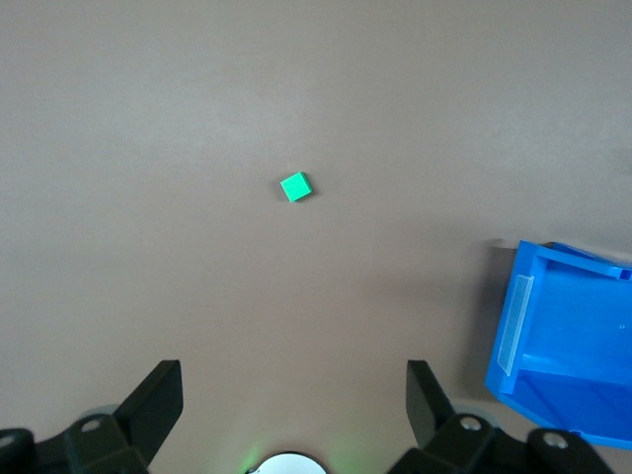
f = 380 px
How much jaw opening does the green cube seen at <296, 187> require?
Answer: Around 4.2 centimeters, I'd say.
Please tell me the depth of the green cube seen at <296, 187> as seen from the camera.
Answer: It's roughly 58.3 centimeters from the lens.
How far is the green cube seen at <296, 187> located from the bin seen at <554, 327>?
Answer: 48.0 centimeters
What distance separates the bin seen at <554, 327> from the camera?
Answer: It's about 62.6 centimeters away.
